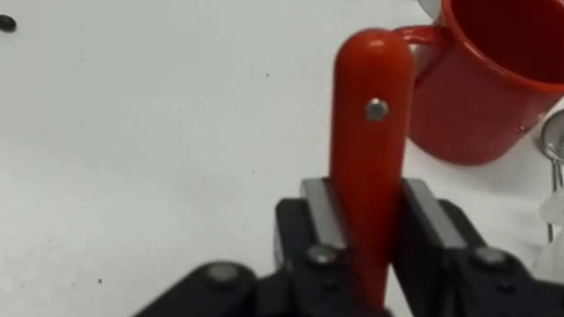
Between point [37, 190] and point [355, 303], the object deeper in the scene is point [37, 190].
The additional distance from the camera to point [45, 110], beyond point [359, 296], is 233 millimeters.
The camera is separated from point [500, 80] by 349 millimeters.
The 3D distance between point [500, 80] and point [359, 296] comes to 256 millimeters.
